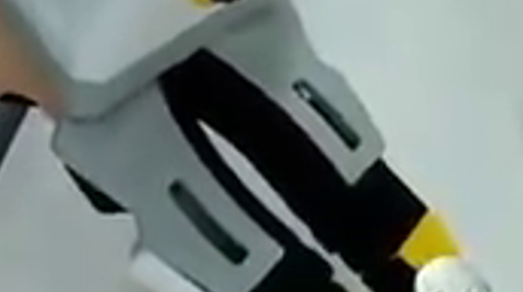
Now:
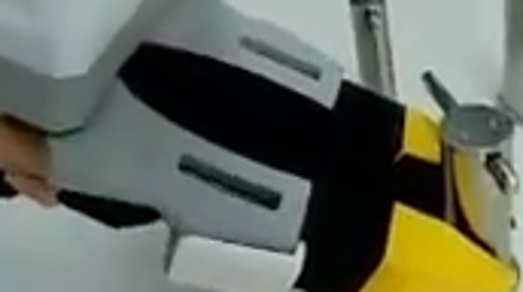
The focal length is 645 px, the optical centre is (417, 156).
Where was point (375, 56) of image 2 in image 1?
out of view
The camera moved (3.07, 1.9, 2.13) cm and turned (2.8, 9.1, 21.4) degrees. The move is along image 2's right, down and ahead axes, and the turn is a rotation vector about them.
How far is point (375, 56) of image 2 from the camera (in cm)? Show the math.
Match in image 1: out of view, so can't triangulate
Depth: about 23.8 cm
